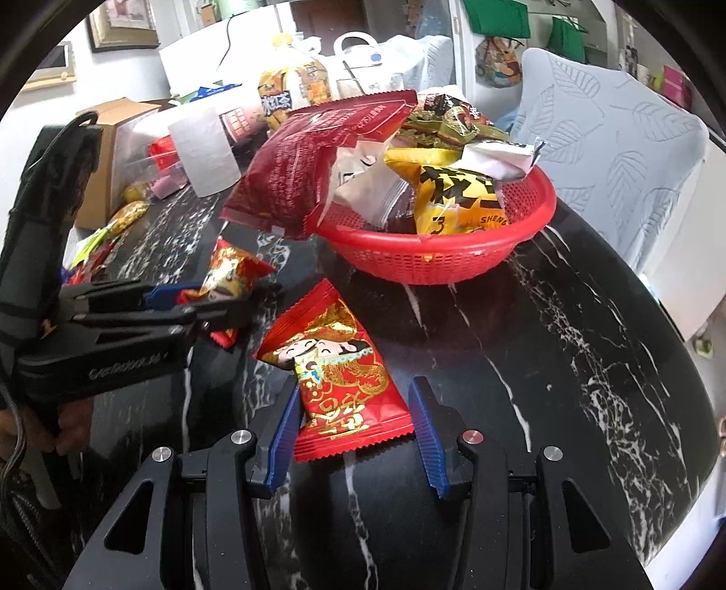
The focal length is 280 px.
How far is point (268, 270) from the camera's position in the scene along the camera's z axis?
17.9 cm

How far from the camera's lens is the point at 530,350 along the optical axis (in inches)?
5.30

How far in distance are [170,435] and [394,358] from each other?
0.475 feet

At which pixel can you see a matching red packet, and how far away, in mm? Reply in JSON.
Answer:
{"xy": [336, 377], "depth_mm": 110}

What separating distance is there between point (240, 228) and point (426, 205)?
20.0cm

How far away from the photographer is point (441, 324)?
155 mm

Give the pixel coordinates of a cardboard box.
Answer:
(109, 150)

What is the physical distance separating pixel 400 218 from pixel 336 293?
0.230 feet

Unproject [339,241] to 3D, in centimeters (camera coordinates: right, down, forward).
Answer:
(-0.8, -3.2, 12.8)

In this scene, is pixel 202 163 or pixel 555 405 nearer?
pixel 555 405

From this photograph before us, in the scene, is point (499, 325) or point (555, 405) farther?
point (499, 325)

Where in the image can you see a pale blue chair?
[612, 150]

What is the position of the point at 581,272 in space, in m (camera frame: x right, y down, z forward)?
(0.171, -0.029, 0.162)

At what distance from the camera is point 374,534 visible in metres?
0.09

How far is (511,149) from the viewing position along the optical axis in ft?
0.39

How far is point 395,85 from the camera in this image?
0.838 feet

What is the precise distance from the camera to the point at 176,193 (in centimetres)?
39.7

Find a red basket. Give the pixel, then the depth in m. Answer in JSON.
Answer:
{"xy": [445, 263], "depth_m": 0.134}

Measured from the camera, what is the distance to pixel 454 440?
0.241 ft

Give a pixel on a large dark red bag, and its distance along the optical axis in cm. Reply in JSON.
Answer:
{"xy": [309, 173], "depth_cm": 11.3}

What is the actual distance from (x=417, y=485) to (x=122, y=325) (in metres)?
0.15

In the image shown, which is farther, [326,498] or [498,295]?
[498,295]
